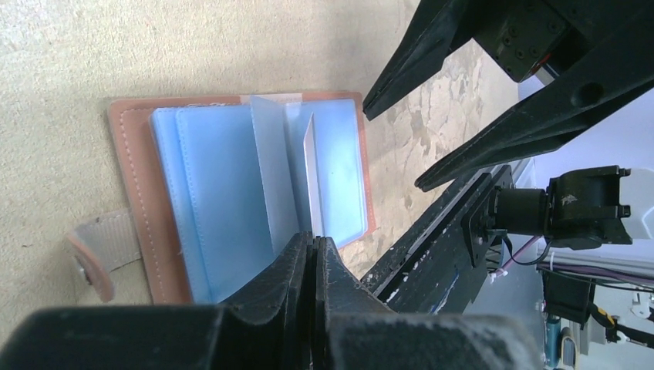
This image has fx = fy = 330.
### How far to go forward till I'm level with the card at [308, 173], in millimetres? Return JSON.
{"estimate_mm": 35}

